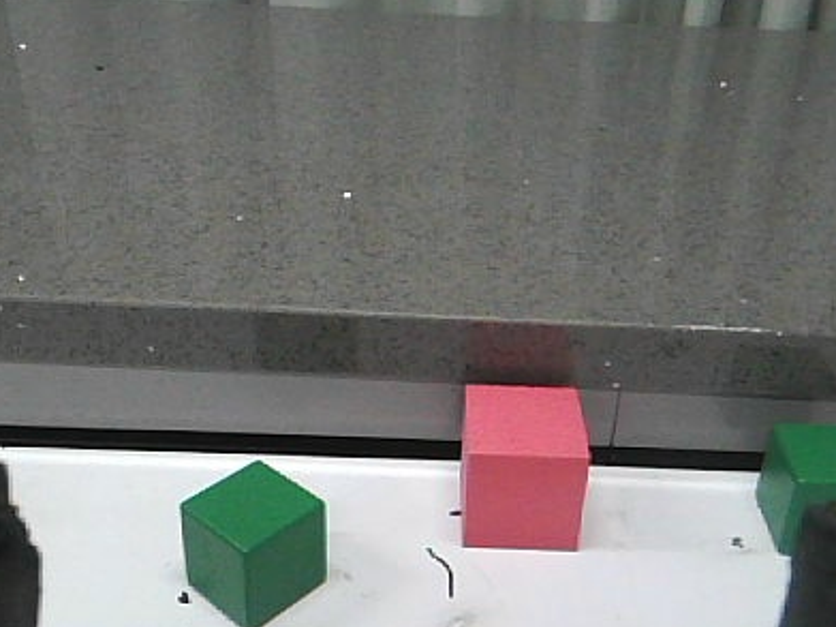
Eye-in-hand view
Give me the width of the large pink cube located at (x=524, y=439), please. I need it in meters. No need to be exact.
about 0.06 m
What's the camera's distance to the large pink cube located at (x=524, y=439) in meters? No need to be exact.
about 0.52 m
